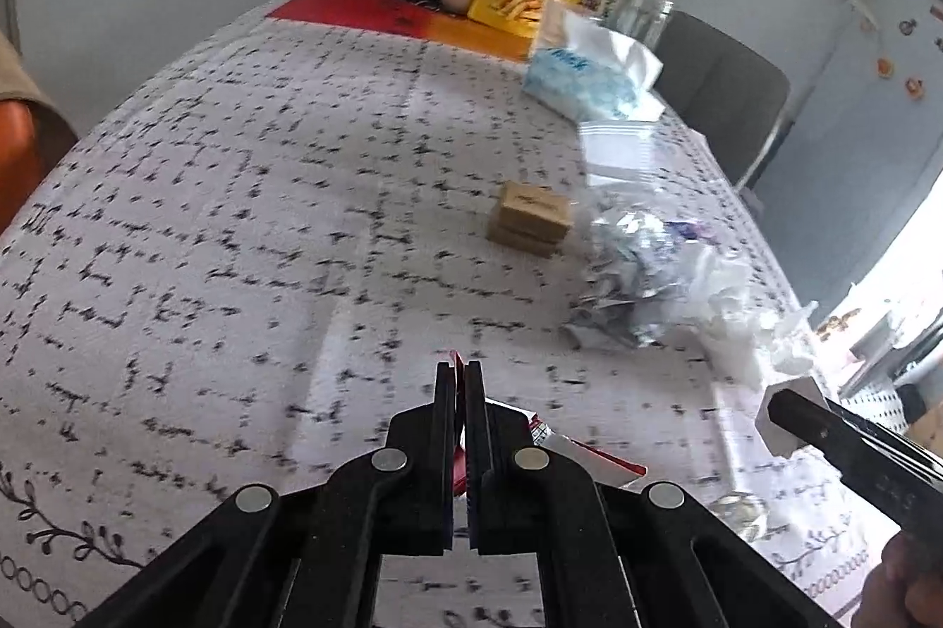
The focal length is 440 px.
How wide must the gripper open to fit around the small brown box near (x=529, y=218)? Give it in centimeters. around 4.7 cm
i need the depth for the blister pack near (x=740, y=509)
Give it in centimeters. around 16.4 cm
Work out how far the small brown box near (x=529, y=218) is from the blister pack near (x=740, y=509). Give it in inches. around 8.2 in
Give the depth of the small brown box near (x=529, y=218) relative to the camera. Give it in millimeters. around 253 mm
